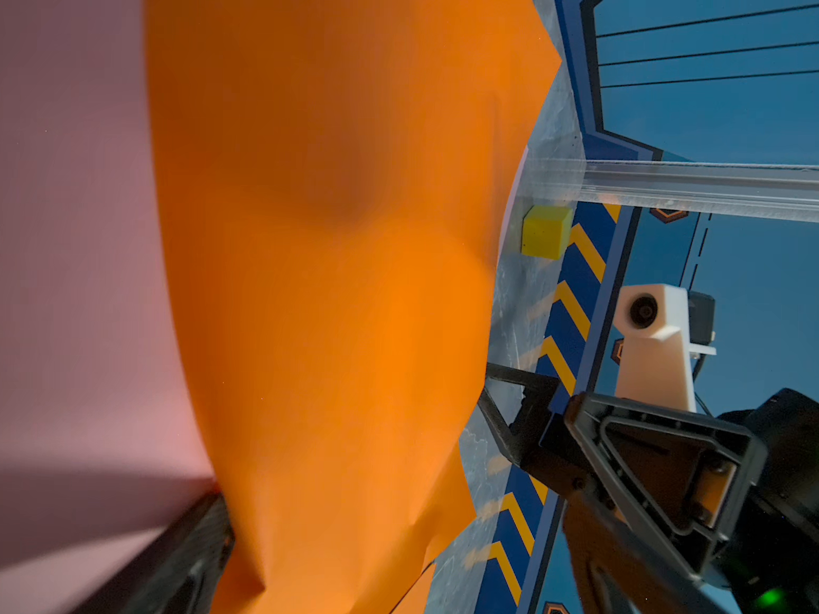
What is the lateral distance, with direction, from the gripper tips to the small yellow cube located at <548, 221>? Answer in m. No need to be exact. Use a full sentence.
I need to move sideways to line up with the small yellow cube located at <548, 221>, and the move is 0.11 m right.
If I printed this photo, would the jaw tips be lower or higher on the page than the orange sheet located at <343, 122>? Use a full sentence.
The jaw tips are lower in the photo.
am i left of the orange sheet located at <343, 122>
no
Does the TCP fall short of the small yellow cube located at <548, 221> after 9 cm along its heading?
yes
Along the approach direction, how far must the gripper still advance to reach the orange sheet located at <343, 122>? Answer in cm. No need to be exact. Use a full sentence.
Ignoring sideways offset, the orange sheet located at <343, 122> is ahead of the fingertips along the approach axis by 4 cm.
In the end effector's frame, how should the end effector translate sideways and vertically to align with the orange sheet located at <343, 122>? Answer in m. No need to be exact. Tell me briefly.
Move the gripper 0.01 m left and 0.09 m up.
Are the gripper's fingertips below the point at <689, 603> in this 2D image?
No.
